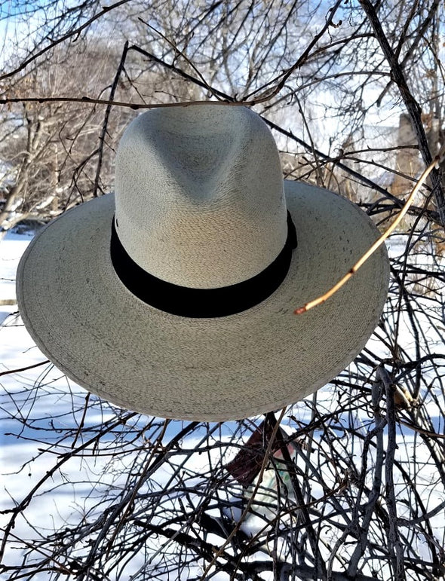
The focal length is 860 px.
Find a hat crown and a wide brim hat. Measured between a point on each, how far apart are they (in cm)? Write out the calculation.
Hat crown: pixel (200, 194), depth ≈ 72.9 cm
Wide brim hat: pixel (204, 249), depth ≈ 72.7 cm
Difference across the image ≈ 4.6 cm
Depth difference = 72.9 − 72.7 = 0.2 cm
Distance = √(difference across the image² + depth difference²) = √(4.6² + 0.2²) = 4.6 cm
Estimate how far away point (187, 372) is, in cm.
75.6
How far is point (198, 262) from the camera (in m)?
0.734
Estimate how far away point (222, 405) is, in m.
0.733
